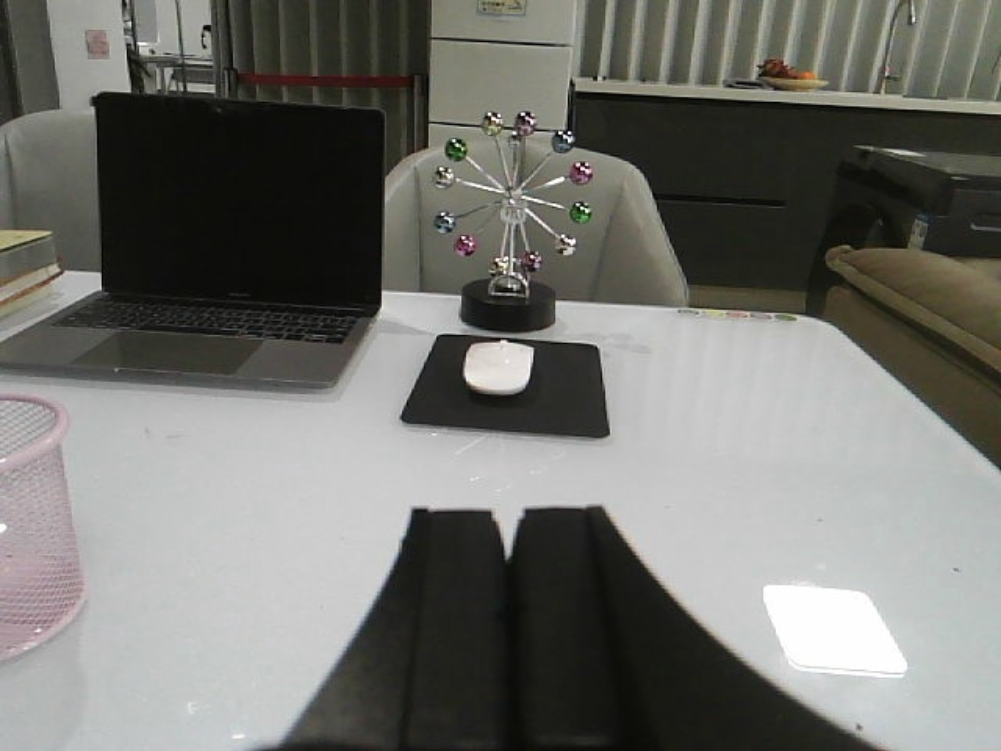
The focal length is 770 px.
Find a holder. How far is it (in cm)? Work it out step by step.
Pixel: (32, 524)
Edge pixels: (42, 399), (42, 643)
Apparent size = 643 - 399 = 244 px
Physical size ~ 11.6 cm
Distance from the camera = focal length * physical size / apparent size = 770 * 11.6 / 244 = 36.6 cm
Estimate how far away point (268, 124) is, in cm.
79.3
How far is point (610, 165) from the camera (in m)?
1.058
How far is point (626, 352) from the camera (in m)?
0.772
